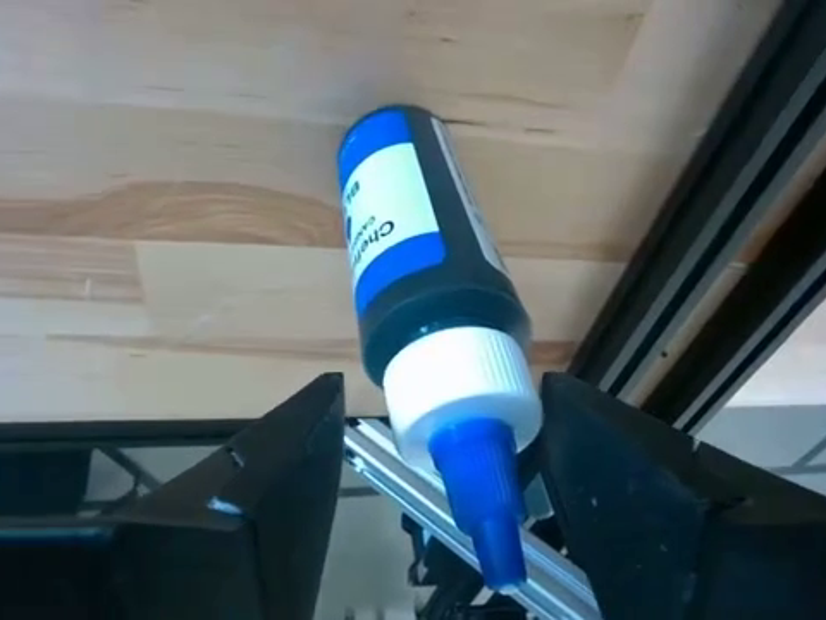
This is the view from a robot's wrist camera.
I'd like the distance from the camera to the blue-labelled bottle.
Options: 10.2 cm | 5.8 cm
10.2 cm

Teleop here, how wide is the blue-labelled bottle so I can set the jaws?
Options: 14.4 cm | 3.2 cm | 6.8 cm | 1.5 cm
3.2 cm

